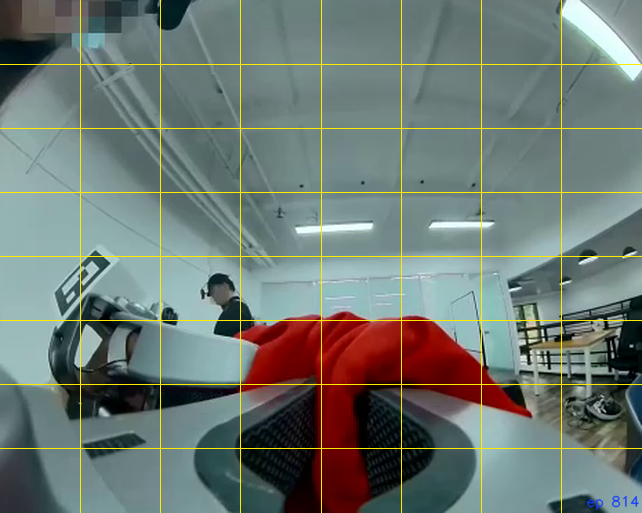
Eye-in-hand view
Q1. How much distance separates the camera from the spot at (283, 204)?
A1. around 12.3 feet

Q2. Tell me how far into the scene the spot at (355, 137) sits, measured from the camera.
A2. around 8.9 feet

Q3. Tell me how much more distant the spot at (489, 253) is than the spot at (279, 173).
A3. around 2.1 feet

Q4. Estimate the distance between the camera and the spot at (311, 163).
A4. around 10.4 feet

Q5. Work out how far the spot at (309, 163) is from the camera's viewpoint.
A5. around 10.4 feet

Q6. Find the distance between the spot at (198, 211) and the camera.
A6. around 9.8 feet

